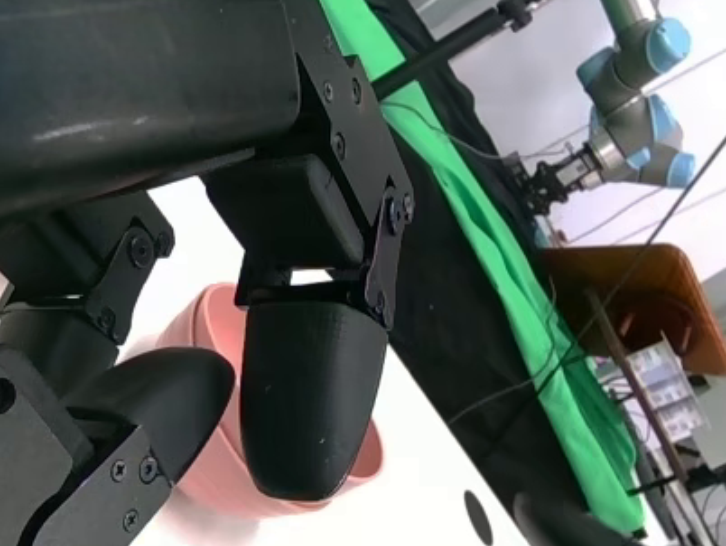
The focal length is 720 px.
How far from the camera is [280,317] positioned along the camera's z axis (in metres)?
0.133

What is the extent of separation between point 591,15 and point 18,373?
1909mm

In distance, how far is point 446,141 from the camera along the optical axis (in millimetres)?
1021

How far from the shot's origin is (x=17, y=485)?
0.282ft

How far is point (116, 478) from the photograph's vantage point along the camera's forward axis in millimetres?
102

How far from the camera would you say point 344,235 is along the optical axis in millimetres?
132

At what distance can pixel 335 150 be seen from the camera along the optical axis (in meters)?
0.125

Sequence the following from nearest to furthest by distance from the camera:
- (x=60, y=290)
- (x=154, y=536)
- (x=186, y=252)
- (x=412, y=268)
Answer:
(x=60, y=290), (x=154, y=536), (x=186, y=252), (x=412, y=268)

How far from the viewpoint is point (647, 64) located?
119.2 cm

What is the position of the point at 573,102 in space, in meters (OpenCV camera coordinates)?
(0.521, -0.424, 1.846)

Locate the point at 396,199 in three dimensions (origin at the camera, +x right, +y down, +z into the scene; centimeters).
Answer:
(0.7, -1.5, 14.9)

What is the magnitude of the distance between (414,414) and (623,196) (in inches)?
46.75

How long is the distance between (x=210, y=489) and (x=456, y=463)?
0.441m

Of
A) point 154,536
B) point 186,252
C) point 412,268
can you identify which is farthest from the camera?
point 412,268

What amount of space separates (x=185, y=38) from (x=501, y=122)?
1.867 metres

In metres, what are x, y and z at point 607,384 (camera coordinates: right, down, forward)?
(0.416, 0.191, 1.244)

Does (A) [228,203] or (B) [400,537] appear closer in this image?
(A) [228,203]

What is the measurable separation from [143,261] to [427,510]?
487mm

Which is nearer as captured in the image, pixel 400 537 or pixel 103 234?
pixel 103 234

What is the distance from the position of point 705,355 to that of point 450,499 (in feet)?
2.608

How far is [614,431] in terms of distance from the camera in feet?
3.868

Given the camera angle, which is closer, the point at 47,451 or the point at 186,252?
the point at 47,451

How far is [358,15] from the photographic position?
35.74 inches
